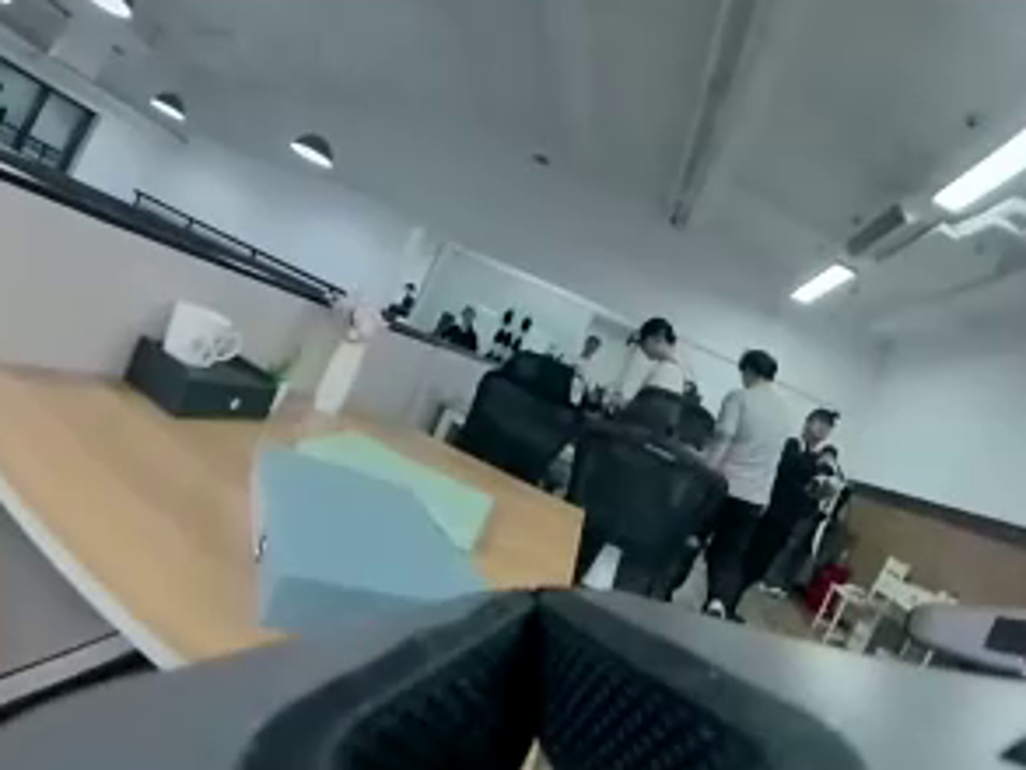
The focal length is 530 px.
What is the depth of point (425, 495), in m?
0.87
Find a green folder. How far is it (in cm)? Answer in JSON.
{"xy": [460, 509], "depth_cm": 87.1}
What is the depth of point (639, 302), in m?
5.87
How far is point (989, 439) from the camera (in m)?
3.39
